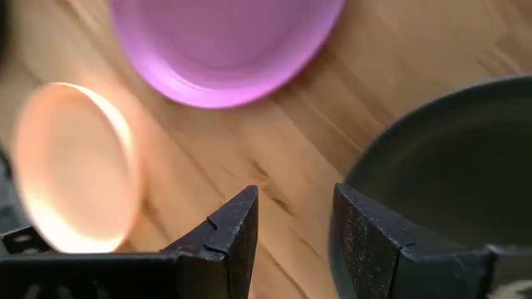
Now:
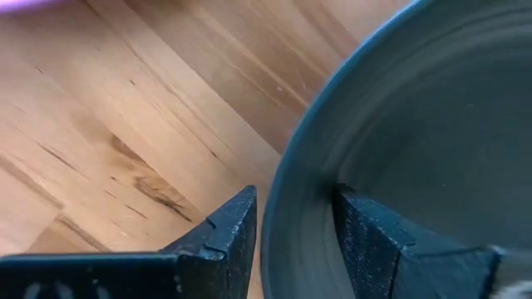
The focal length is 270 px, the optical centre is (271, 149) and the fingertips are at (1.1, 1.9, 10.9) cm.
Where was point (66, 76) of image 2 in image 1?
[242, 135]
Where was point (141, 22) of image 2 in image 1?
[277, 106]
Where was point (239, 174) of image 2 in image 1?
[322, 188]
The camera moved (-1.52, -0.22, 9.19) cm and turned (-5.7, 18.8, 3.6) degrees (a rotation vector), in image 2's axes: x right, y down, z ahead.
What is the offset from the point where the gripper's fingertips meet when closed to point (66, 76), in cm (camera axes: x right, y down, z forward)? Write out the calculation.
In image 1: (242, 135)
Lens distortion: small
Without the rotation = (242, 135) rotated by (5.7, -18.8, -3.6) degrees = (143, 110)
Parallax in x = 143 - 66 = 77 px
Pixels from centre = 143 - 271 = -128 px
Depth = (focal length · move right - pixels from centre · move ahead) / parallax = (270 · (-1.52) - (-128) · 9.19) / 77 = (-410.4 - (-1176.32)) / 77 = 765.92 / 77 = 9.9 cm
Right of the camera = (x - centre x) · depth / focal length = (66 - 271) · 9.9 / 270 = -7.5 cm
Down from the camera = (y - centre y) · depth / focal length = (76 - 149) · 9.9 / 270 = -2.7 cm
Offset = (right, down, depth) - fingertips = (-7.5, -2.7, 9.9) - (1.1, 1.9, 10.9) = (-8.6, -4.6, -1.0) cm
Is that point where the fingertips would close? no
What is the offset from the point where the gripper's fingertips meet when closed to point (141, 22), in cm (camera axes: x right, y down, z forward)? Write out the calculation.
In image 1: (277, 106)
Lens distortion: small
Without the rotation = (277, 106) rotated by (5.7, -18.8, -3.6) degrees = (181, 77)
Parallax in y = 77 - 22 = 55 px
Pixels from centre = 77 - 149 = -72 px
Depth = (focal length · move down - pixels from centre · move ahead) / parallax = (270 · (-0.22) - (-72) · 9.19) / 55 = (-59.4 - (-661.68)) / 55 = 602.28 / 55 = 11.0 cm
Right of the camera = (x - centre x) · depth / focal length = (141 - 271) · 11.0 / 270 = -5.3 cm
Down from the camera = (y - centre y) · depth / focal length = (22 - 149) · 11.0 / 270 = -5.2 cm
Offset = (right, down, depth) - fingertips = (-5.3, -5.2, 11.0) - (1.1, 1.9, 10.9) = (-6.4, -7.1, 0.1) cm
Is that point where the fingertips would close? no
